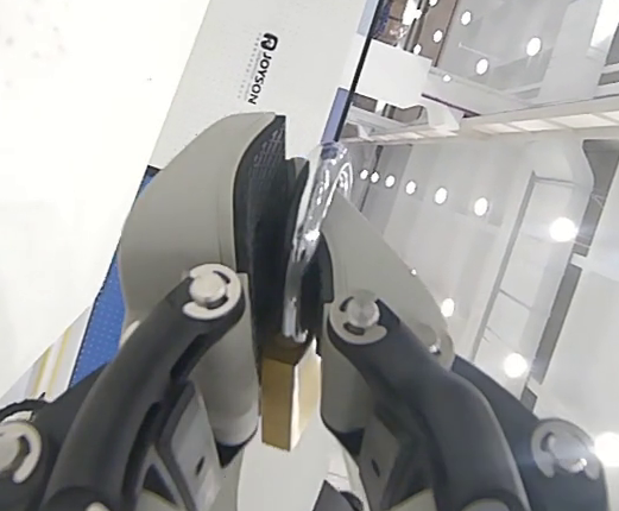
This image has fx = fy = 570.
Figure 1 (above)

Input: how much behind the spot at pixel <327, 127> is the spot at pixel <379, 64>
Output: 6.15m.
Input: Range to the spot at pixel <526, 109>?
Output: 8.47m.
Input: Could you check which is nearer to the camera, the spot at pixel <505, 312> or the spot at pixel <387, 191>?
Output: The spot at pixel <505, 312>.
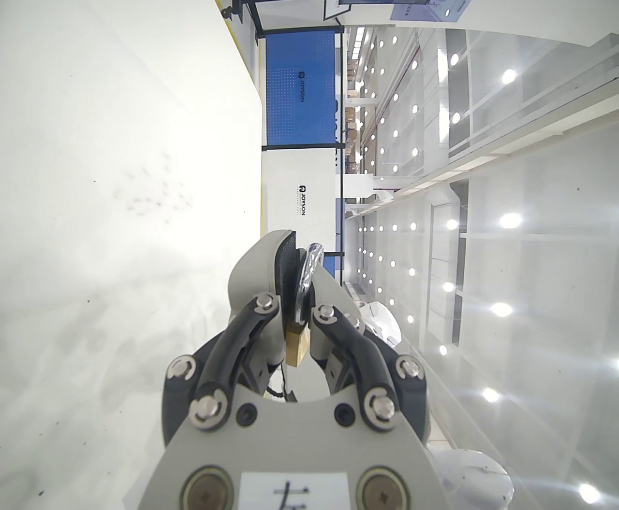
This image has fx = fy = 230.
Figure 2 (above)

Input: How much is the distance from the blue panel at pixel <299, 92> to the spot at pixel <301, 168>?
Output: 0.97m.
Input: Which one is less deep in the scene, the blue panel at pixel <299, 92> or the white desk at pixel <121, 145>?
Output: The white desk.
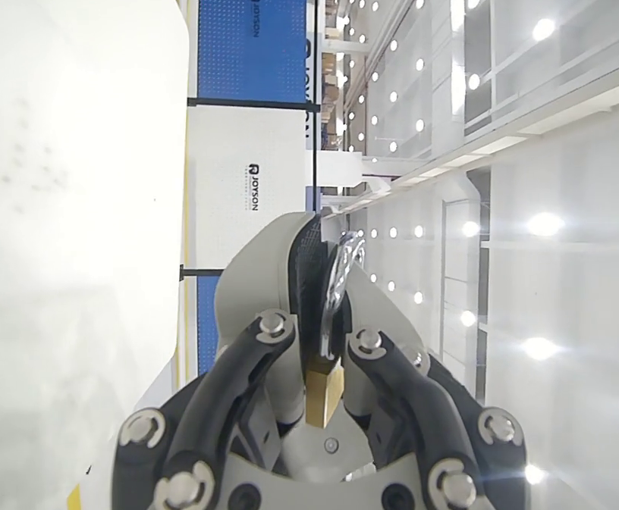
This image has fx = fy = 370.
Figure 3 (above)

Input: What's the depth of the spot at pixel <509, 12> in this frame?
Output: 6.47m.
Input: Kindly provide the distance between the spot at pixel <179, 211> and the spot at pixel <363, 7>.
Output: 11.17m.
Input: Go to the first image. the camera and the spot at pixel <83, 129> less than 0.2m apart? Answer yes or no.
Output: No.
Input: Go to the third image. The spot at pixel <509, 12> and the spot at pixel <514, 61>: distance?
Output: 0.96m.
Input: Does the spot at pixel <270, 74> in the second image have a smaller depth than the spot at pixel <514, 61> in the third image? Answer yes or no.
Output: Yes.
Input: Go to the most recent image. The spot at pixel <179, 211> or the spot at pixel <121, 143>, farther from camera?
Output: The spot at pixel <179, 211>.
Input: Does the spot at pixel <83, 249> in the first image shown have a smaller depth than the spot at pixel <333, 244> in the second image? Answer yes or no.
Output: Yes.
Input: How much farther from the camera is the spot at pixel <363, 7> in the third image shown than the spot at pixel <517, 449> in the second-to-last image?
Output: 3.83m.
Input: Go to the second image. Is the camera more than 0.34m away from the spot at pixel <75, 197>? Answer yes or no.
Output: No.
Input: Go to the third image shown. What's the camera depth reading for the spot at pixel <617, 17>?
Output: 4.83m.
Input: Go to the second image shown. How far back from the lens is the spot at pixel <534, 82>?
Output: 4.60m.
